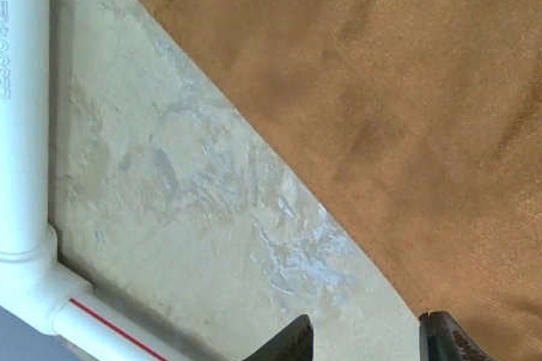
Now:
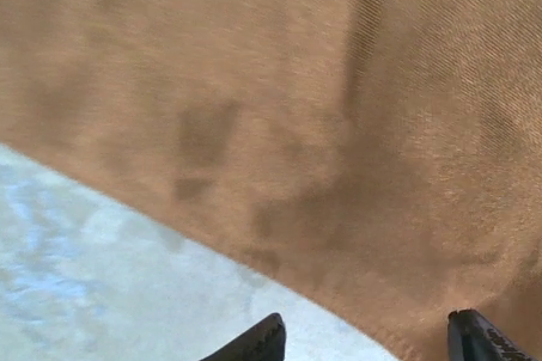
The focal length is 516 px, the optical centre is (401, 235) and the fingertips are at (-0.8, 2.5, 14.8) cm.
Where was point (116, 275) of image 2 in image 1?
[369, 277]
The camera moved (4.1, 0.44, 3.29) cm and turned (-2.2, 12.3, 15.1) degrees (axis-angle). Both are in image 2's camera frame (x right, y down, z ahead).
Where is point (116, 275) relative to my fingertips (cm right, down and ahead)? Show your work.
Match in image 1: (369, 277)
Lens distortion: small
Without the rotation = (369, 277) rotated by (2.2, -12.3, -15.1) degrees = (266, 280)
Parallax in x = 266 - 116 = 150 px
Pixels from centre = 266 - 401 = -135 px
Depth = (focal length × move right - pixels from centre × move ahead) / parallax = (516 × 4.1 - (-135) × 3.29) / 150 = (2115.6 - (-444.15)) / 150 = 2559.75 / 150 = 17.1 cm
Right of the camera = (x - centre x) × depth / focal length = (116 - 401) × 17.1 / 516 = -9.4 cm
Down from the camera = (y - centre y) × depth / focal length = (275 - 235) × 17.1 / 516 = 1.3 cm
From the fingertips = (right, down, depth) - fingertips = (-9.4, 1.3, 17.1) - (-0.8, 2.5, 14.8) = (-8.6, -1.2, 2.3) cm
Between the fingers? no
